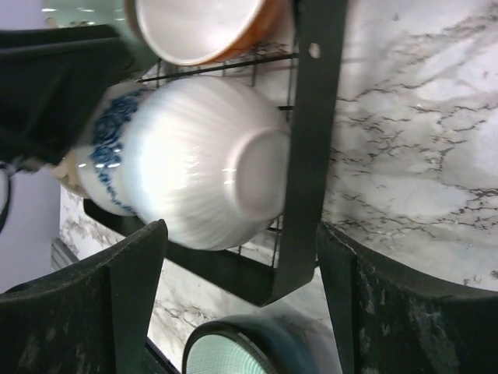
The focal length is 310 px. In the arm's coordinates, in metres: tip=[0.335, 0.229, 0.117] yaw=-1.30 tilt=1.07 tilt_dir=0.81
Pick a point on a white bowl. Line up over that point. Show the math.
White bowl: pixel (208, 142)
Spot straight below the gripper: (291, 220)
Error right in the image ≈ -0.018 m
Error up in the image ≈ 0.043 m
Image right, in the arm's axes = (cos(yaw), sin(yaw)) = (cos(-1.30), sin(-1.30)) = (0.267, -0.964)
Image up, in the arm's axes = (-sin(yaw), cos(yaw)) = (0.964, 0.267)
Move = error right * image right + error up * image up = -0.018 * (0.267, -0.964) + 0.043 * (0.964, 0.267) = (0.037, 0.029) m
Goal = tip + move = (0.335, 0.229) + (0.037, 0.029) = (0.372, 0.258) m
Length of the move = sqrt(0.037^2 + 0.029^2) = 0.047 m
Already lined up (within 0.02 m)? 0.047 >= 0.02, so no
